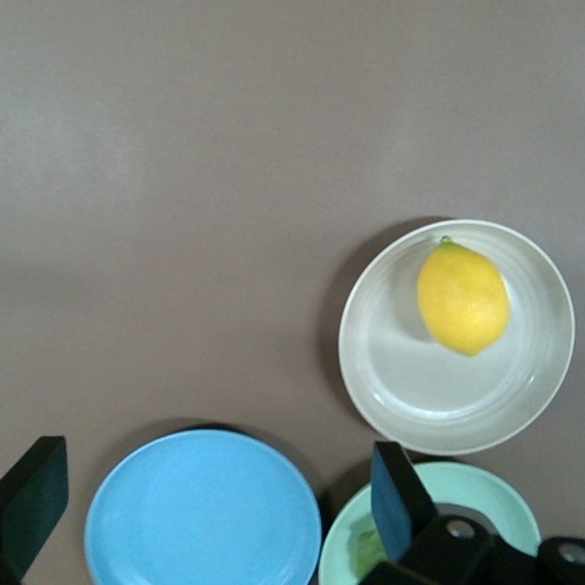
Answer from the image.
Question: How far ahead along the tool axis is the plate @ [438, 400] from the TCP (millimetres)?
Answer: 275

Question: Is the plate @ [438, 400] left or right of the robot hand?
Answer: right

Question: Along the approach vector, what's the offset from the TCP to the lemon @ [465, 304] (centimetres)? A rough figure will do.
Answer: 21

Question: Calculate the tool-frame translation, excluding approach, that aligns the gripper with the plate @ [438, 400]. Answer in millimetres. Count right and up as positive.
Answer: 169, -75

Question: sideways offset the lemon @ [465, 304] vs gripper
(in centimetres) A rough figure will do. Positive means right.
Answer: 16

